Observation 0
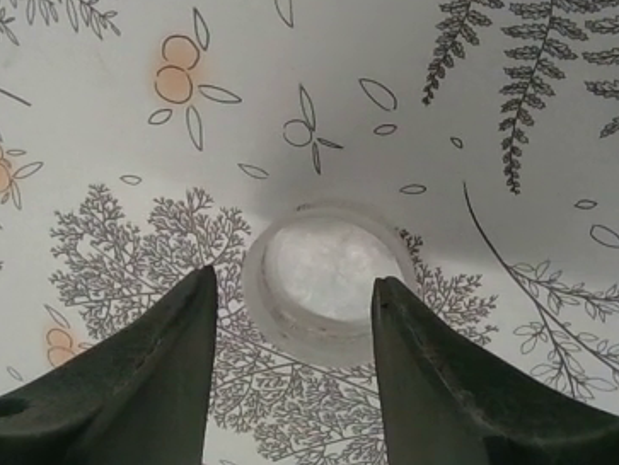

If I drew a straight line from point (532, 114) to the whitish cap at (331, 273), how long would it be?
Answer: roughly 6.1 centimeters
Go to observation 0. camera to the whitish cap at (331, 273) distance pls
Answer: roughly 16.8 centimeters
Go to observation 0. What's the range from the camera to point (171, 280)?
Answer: roughly 18.1 centimeters
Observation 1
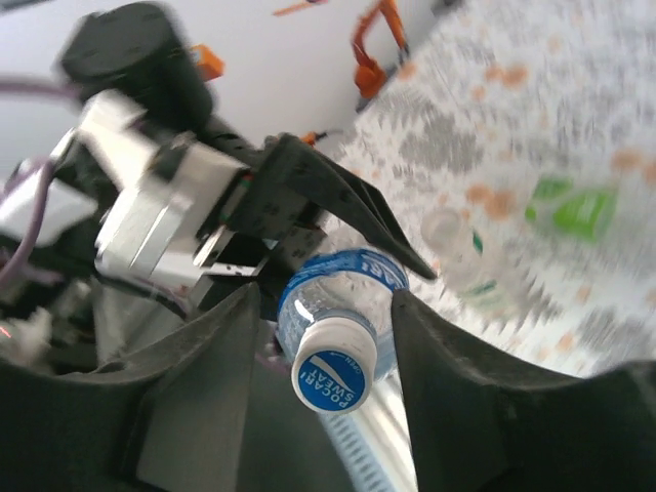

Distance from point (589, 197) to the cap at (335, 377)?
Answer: roughly 40.3 centimeters
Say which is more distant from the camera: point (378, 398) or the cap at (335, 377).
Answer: point (378, 398)
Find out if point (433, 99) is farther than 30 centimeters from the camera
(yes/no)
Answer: yes
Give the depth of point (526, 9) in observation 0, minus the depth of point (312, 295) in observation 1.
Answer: -4.7 centimeters
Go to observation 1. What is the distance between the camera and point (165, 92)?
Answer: roughly 22.6 centimeters
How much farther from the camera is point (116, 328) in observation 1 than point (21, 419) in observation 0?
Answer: 94.4 centimeters
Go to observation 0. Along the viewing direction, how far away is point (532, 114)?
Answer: roughly 14.1 centimeters
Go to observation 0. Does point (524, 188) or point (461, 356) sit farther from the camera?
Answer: point (524, 188)
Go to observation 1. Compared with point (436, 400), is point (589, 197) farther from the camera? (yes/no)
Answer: yes
